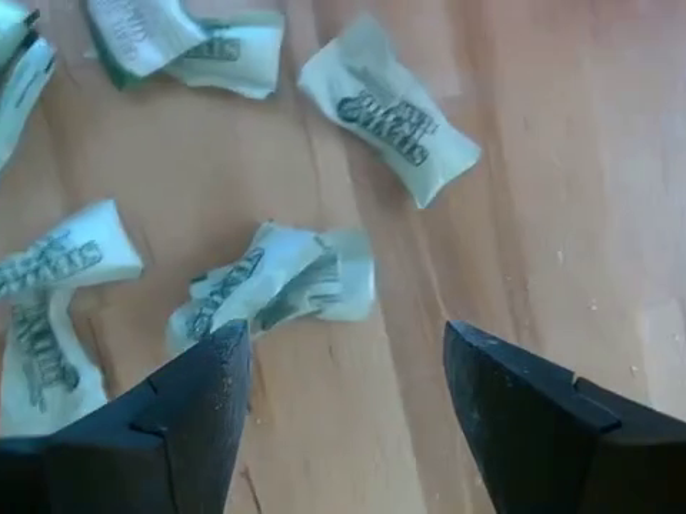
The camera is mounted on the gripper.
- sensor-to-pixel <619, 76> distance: 16.8 cm.
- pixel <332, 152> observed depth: 15.6 cm.
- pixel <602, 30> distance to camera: 16.7 cm.
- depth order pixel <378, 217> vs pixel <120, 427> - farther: Pixel <378, 217>.
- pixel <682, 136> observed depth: 17.2 cm.
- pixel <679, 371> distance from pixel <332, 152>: 14.7 cm.
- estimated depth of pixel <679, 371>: 17.3 cm.
